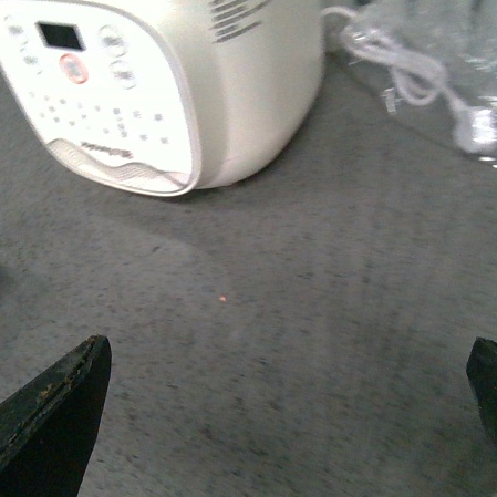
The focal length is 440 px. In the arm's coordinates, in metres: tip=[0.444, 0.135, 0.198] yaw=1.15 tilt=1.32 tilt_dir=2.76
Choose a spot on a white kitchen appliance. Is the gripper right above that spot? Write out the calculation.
White kitchen appliance: at (158, 86)
Where the gripper would land: below the image
Error right in the image ≈ -0.060 m
Error up in the image ≈ 0.187 m
Image right, in the arm's axes = (cos(yaw), sin(yaw)) = (cos(1.15), sin(1.15)) = (0.408, 0.913)
Image up, in the arm's axes = (-sin(yaw), cos(yaw)) = (-0.913, 0.408)
Move = error right × image right + error up × image up = -0.060 × (0.408, 0.913) + 0.187 × (-0.913, 0.408) = (-0.195, 0.022) m
Goal = tip + move = (0.444, 0.135) + (-0.195, 0.022) = (0.249, 0.157) m
Distance to move = √((-0.195)² + 0.022²) = 0.196 m
Lined up (within 0.02 m)? 0.196 ≥ 0.02, so no
